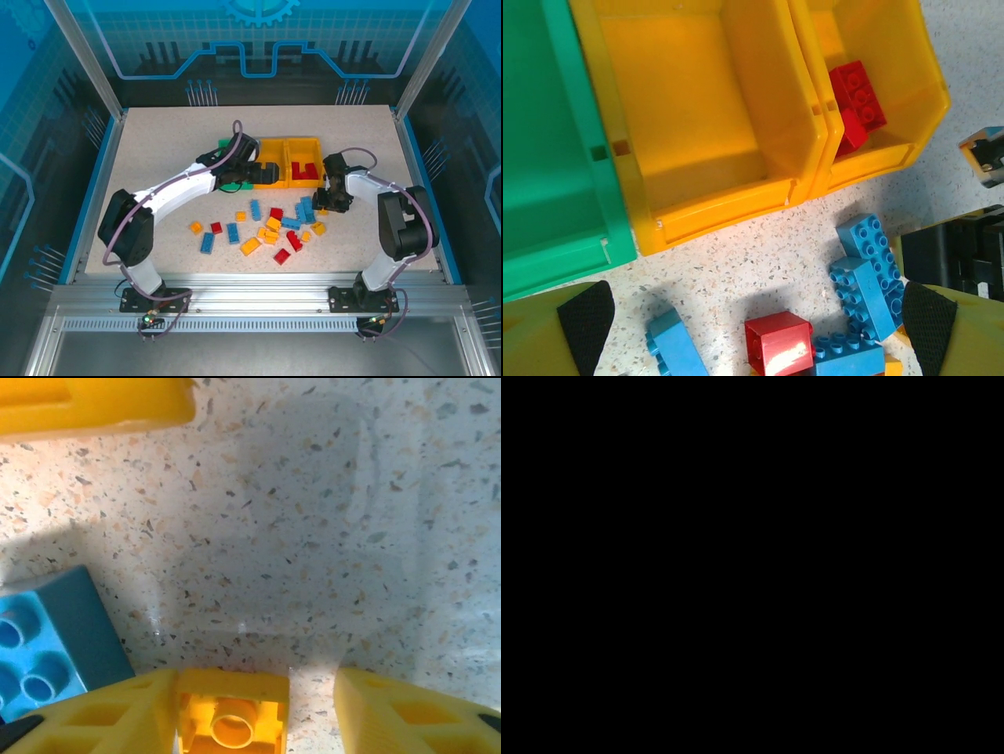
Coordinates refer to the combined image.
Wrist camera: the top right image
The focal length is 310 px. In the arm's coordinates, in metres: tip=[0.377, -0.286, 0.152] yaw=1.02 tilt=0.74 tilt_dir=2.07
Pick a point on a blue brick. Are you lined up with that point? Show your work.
Blue brick: at (675, 345)
Spot straight below the gripper: (679, 262)
Offset right in the picture ≈ -0.006 m
Offset up in the picture ≈ -0.047 m
Picture right, in the arm's axes = (cos(yaw), sin(yaw)) = (cos(1.02), sin(1.02)) = (0.523, 0.852)
Picture up, in the arm's axes = (-sin(yaw), cos(yaw)) = (-0.852, 0.523)
Move = offset right · picture right + offset up · picture up = -0.006 · (0.523, 0.852) + (-0.047) · (-0.852, 0.523) = (0.037, -0.030) m
New position = tip + move = (0.377, -0.286) + (0.037, -0.030) = (0.414, -0.316) m
Length of the move = √(0.037² + (-0.030)²) = 0.048 m
Lined up (within 0.02 m)? 0.048 ≥ 0.02, so no
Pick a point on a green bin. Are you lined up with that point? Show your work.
Green bin: at (550, 157)
Spot straight below the gripper: (679, 262)
Offset right in the picture ≈ -0.085 m
Offset up in the picture ≈ 0.068 m
Picture right, in the arm's axes = (cos(yaw), sin(yaw)) = (cos(1.02), sin(1.02)) = (0.523, 0.852)
Picture up, in the arm's axes = (-sin(yaw), cos(yaw)) = (-0.852, 0.523)
Move = offset right · picture right + offset up · picture up = -0.085 · (0.523, 0.852) + 0.068 · (-0.852, 0.523) = (-0.102, -0.037) m
New position = tip + move = (0.377, -0.286) + (-0.102, -0.037) = (0.275, -0.323) m
Length of the move = √((-0.102)² + (-0.037)²) = 0.109 m
Lined up (within 0.02 m)? 0.109 ≥ 0.02, so no
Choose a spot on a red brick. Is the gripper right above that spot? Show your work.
Red brick: at (777, 345)
Spot straight below the gripper: (679, 262)
Offset right in the picture ≈ 0.063 m
Offset up in the picture ≈ -0.056 m
Picture right, in the arm's axes = (cos(yaw), sin(yaw)) = (cos(1.02), sin(1.02)) = (0.523, 0.852)
Picture up, in the arm's axes = (-sin(yaw), cos(yaw)) = (-0.852, 0.523)
Move = offset right · picture right + offset up · picture up = 0.063 · (0.523, 0.852) + (-0.056) · (-0.852, 0.523) = (0.081, 0.024) m
New position = tip + move = (0.377, -0.286) + (0.081, 0.024) = (0.458, -0.262) m
Length of the move = √(0.081² + 0.024²) = 0.084 m
Lined up (within 0.02 m)? 0.084 ≥ 0.02, so no
